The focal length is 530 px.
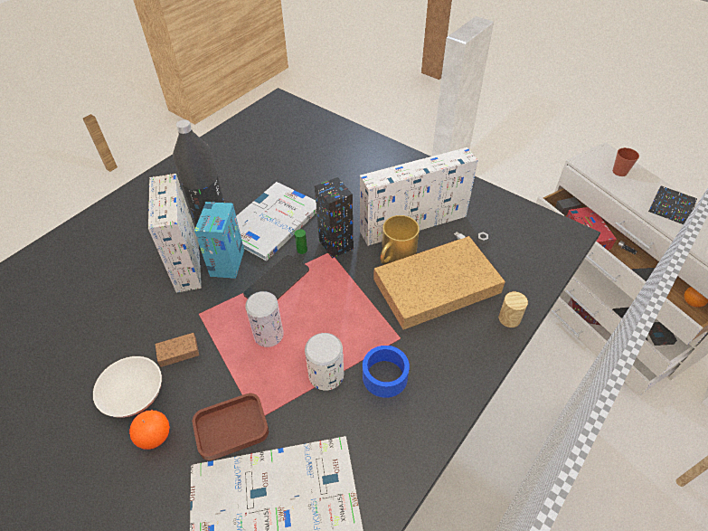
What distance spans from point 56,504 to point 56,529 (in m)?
0.045

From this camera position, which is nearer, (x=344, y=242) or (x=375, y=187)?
(x=375, y=187)

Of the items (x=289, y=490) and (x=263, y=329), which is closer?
(x=289, y=490)

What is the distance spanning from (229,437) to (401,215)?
2.096 feet

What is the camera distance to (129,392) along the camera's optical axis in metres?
1.093

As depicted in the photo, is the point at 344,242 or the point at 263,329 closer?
the point at 263,329

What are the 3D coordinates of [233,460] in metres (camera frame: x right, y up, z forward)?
(-0.228, -0.370, 1.003)

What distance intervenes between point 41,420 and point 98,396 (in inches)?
4.95

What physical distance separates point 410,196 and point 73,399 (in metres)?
0.863

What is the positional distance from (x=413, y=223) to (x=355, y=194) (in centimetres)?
25.8

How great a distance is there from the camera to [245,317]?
1.212 metres

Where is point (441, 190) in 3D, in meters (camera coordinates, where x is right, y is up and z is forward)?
(0.217, 0.186, 1.307)

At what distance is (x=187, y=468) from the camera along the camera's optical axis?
0.995m

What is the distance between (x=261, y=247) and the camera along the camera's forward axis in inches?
52.50

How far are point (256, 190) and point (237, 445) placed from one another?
29.47 inches

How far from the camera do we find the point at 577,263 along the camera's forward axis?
1310mm

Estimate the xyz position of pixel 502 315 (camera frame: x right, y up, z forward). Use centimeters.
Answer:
(33.2, -11.1, 118.3)

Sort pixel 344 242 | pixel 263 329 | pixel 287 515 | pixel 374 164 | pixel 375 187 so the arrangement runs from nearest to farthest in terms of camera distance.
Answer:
pixel 287 515 → pixel 263 329 → pixel 375 187 → pixel 344 242 → pixel 374 164

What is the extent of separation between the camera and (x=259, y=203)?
4.723ft

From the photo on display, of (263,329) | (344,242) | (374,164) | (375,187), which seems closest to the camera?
(263,329)

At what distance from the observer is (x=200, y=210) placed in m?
1.325

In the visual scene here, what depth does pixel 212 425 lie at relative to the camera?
1.042 metres

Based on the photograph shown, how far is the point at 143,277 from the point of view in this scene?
4.256ft
